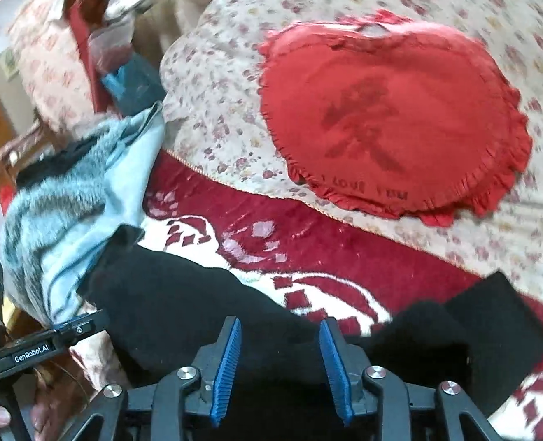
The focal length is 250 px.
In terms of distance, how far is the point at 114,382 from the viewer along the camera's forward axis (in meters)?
0.221

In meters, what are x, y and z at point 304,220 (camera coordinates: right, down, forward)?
(0.042, 0.000, 0.327)

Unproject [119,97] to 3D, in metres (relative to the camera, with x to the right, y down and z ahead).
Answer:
(-0.600, -0.519, 0.800)

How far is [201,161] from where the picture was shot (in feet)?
1.865

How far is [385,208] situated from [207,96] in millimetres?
524

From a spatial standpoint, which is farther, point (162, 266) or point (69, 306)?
point (69, 306)

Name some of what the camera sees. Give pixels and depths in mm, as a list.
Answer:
- pants (175,297): 218 mm
- red heart-shaped cushion (393,132): 278 mm

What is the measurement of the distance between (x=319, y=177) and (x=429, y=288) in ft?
0.780

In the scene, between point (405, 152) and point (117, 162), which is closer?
point (405, 152)

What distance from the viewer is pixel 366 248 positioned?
271mm

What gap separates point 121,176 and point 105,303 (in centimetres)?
30.0

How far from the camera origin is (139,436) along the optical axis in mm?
50

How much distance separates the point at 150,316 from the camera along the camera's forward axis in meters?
0.208

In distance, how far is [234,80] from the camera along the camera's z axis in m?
0.548

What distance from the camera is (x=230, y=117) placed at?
564 millimetres

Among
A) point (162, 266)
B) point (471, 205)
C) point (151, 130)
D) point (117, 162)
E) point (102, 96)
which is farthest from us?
point (102, 96)

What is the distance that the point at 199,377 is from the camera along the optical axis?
0.224 feet

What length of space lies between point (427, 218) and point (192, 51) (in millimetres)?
749
